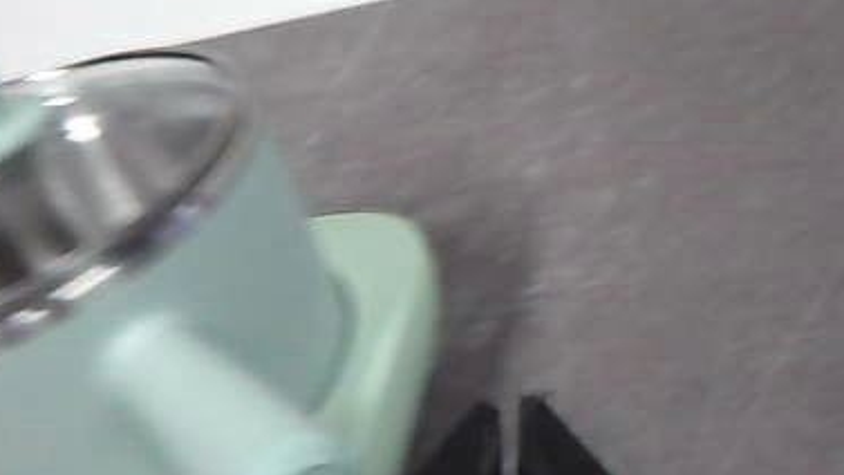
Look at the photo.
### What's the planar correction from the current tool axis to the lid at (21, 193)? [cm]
left by 14.3 and down by 3.6

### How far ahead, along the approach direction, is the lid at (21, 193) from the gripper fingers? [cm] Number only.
17.4

